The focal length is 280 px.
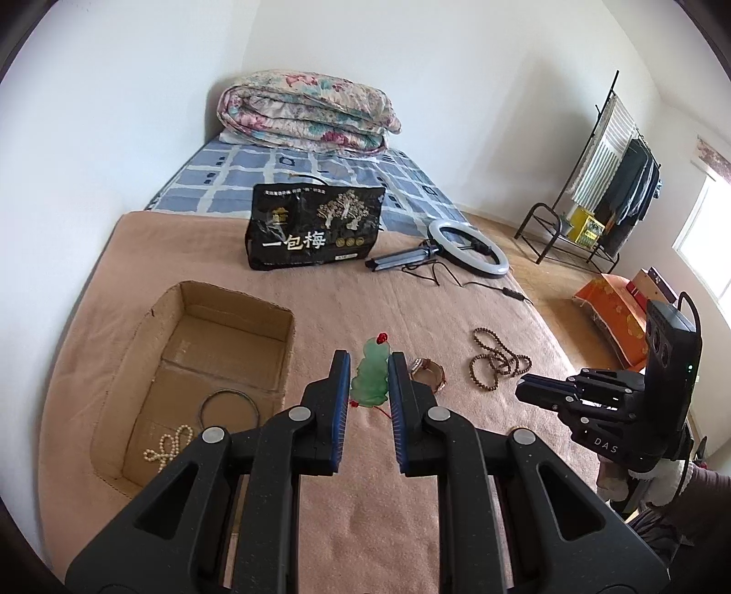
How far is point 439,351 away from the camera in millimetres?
436

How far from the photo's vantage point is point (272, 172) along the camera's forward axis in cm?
77.9

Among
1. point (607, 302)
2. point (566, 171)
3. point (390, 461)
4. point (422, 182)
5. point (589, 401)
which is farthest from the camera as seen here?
point (566, 171)

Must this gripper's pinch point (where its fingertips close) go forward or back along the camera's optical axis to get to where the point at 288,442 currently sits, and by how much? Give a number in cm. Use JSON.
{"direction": "back", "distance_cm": 6.5}

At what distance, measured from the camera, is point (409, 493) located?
0.255m

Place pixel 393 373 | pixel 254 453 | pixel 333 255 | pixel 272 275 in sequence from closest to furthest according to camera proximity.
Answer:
pixel 254 453 → pixel 393 373 → pixel 272 275 → pixel 333 255

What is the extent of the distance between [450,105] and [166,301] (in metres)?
1.755

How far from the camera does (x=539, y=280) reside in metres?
1.575

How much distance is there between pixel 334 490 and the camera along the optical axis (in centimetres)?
24.0

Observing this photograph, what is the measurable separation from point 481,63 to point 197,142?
1.612 meters

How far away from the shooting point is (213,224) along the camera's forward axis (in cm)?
48.4

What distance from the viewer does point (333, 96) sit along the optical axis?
2.844 ft

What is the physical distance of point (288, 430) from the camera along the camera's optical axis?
0.230 feet

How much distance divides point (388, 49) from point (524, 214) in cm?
171.2

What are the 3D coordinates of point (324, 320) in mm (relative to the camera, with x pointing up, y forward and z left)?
(-48, 413, 63)

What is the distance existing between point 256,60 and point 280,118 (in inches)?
22.89

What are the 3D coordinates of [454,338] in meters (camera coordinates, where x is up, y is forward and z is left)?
(-0.088, 0.469, -0.153)

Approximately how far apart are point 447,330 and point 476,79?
1.658m

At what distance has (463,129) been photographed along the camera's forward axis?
1520 mm

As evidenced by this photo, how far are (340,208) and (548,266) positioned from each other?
196.3 centimetres

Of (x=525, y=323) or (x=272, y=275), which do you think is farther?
(x=525, y=323)

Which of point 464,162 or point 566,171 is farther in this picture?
point 566,171

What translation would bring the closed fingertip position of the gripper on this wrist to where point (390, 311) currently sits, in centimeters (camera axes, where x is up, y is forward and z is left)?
(-0.4, 34.1, -4.1)

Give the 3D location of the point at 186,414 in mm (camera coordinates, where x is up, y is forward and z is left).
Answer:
(-138, 239, 197)

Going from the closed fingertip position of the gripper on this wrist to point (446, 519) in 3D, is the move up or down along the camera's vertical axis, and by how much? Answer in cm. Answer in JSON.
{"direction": "down", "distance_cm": 1.8}

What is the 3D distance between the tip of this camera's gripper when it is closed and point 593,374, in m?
0.224
